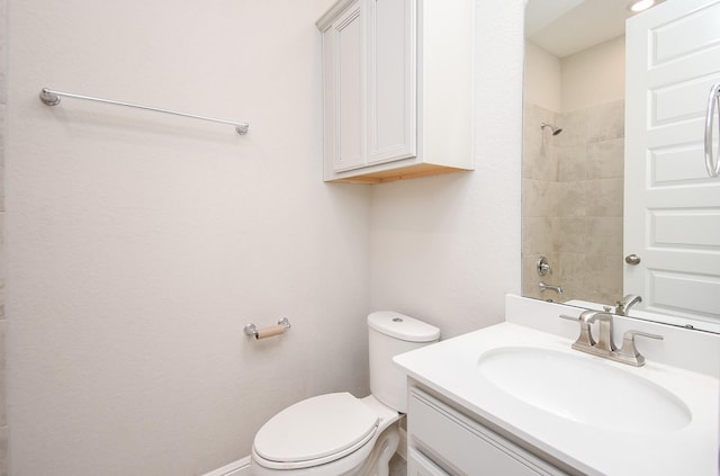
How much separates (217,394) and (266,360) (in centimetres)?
24

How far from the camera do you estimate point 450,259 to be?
1.37 m

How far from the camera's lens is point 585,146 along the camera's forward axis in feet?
3.29

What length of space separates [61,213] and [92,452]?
0.87 metres

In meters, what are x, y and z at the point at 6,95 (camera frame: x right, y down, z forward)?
(-1.12, -0.45, 0.99)

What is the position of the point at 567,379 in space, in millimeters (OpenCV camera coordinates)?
(577, 394, 875)

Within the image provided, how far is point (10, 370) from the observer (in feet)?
3.35

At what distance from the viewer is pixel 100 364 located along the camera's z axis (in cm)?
116

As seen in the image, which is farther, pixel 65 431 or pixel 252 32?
pixel 252 32

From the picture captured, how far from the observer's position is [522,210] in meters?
1.13

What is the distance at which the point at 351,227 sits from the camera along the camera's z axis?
1.78 meters

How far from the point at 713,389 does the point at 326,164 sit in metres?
1.52

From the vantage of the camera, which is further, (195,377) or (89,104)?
(195,377)

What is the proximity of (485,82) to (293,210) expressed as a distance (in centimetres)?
100

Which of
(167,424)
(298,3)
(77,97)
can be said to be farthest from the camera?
(298,3)

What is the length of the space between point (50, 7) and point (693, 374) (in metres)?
2.16

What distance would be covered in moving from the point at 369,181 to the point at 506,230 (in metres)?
0.80

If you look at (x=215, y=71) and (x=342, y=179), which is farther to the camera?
(x=342, y=179)

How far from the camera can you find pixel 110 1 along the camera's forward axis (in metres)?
1.13

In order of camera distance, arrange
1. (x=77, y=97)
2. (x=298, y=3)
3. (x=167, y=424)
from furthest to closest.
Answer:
(x=298, y=3), (x=167, y=424), (x=77, y=97)

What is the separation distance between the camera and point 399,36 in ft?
3.76

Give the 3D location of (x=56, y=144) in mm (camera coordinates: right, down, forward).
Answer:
(-1029, -317, 1067)

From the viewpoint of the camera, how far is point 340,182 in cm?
171
